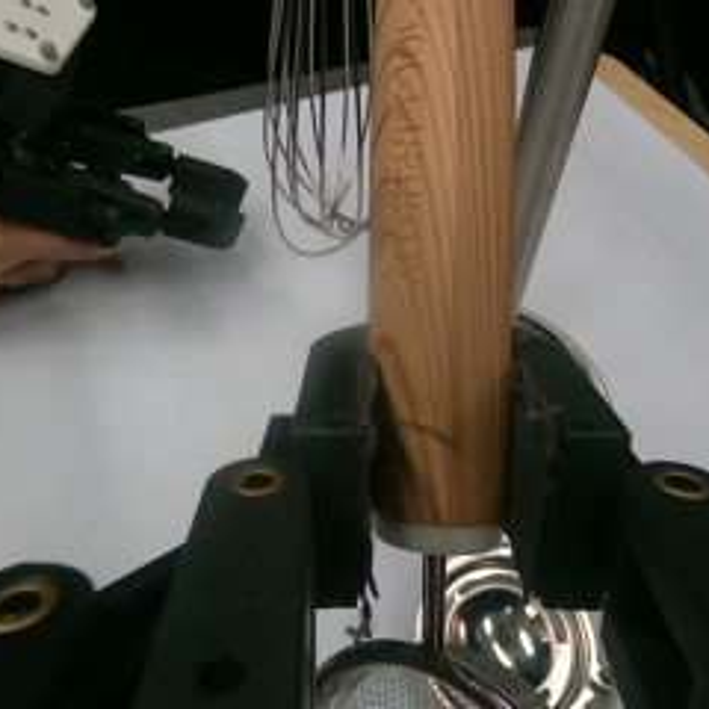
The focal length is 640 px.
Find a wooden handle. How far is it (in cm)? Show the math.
Location: (444, 96)
Endpoints: (370, 276), (512, 276)
Span in pixels = 512 - 370 = 142 px
Physical span ≈ 2.1 cm
Depth = focal length · physical span / span in pixels = 640 · 2.1 / 142 = 9.5 cm
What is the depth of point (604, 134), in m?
0.479
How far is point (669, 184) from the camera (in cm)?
44.6
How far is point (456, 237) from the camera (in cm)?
9.2
